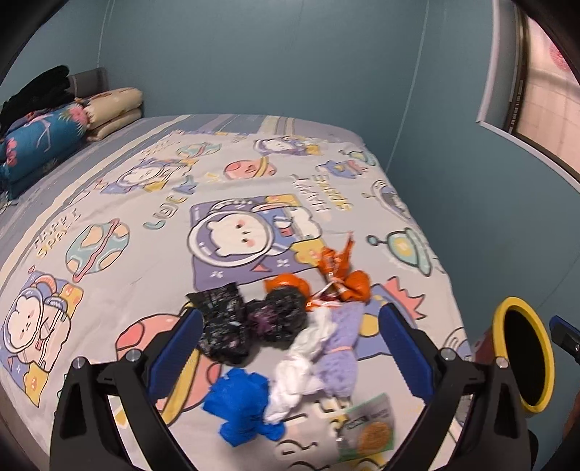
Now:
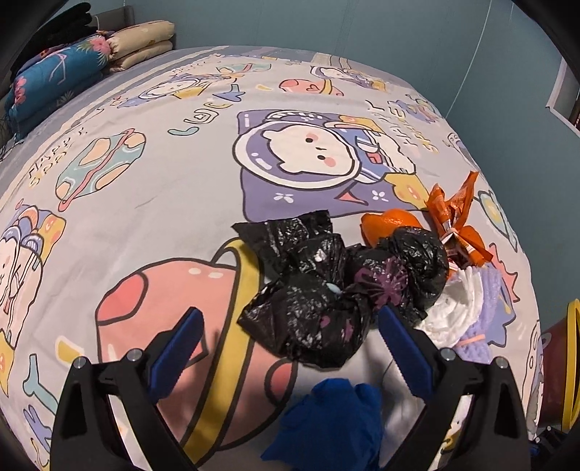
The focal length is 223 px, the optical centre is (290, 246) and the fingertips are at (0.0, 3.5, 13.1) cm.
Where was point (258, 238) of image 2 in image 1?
[200, 301]
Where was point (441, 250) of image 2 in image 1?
[301, 298]
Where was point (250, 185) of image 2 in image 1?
[198, 267]
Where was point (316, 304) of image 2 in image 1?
[224, 331]
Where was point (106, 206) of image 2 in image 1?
[110, 282]
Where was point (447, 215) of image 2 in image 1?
[329, 268]
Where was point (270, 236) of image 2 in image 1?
[207, 299]
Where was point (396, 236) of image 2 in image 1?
[271, 294]
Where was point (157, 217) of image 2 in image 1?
[144, 290]
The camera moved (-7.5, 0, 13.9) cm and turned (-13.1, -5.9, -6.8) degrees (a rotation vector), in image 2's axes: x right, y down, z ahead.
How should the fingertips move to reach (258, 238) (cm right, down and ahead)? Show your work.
In image 1: (200, 301)
Lens distortion: too large to triangulate
Depth: about 16.0 cm
Right of the camera = (x - centre x) * depth / focal length = (258 - 290) * 16.0 / 223 = -2.3 cm
Down from the camera = (y - centre y) * depth / focal length = (238 - 246) * 16.0 / 223 = -0.6 cm
From the fingertips = (right, down, depth) - fingertips = (-2.3, -0.6, 16.0) - (0.0, 3.5, 13.1) = (-2.3, -4.1, 2.9) cm
Is that point where the fingertips would close? no
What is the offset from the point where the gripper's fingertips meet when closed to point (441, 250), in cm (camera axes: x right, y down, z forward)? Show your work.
In image 1: (301, 298)
Lens distortion: too large to triangulate
Depth: about 13.6 cm
Right of the camera: about 11.1 cm
Down from the camera: about 0.3 cm
From the fingertips = (right, down, depth) - fingertips = (11.1, 0.3, 13.6) - (0.0, 3.5, 13.1) = (11.1, -3.2, 0.5) cm
Is that point where the fingertips would close? no
